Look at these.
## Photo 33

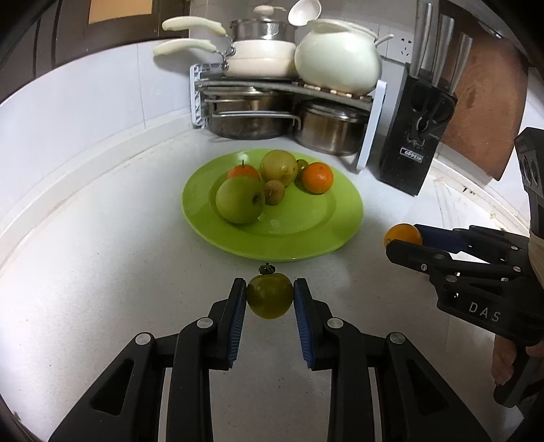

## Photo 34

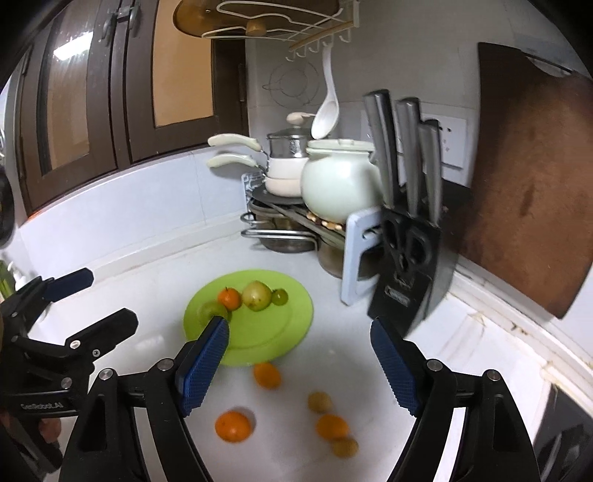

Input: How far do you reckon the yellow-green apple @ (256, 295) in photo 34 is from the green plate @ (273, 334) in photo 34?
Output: approximately 2.7 inches
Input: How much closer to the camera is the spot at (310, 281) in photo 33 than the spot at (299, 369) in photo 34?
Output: 4.2 inches
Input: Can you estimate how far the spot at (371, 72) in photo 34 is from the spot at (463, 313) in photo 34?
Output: approximately 21.3 inches
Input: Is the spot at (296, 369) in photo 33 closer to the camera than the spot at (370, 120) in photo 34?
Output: yes
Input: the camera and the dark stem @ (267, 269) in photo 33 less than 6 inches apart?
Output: yes
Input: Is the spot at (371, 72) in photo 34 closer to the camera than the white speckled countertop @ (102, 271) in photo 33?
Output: no
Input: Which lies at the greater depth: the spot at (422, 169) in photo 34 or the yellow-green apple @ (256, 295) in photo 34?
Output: the yellow-green apple @ (256, 295) in photo 34
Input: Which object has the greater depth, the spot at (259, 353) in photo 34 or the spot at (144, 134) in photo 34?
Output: the spot at (144, 134) in photo 34
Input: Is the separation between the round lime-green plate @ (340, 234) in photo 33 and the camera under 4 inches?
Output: no
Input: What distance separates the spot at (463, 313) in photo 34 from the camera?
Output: approximately 13.6 inches
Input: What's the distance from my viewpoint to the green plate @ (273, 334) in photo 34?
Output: approximately 13.4 inches
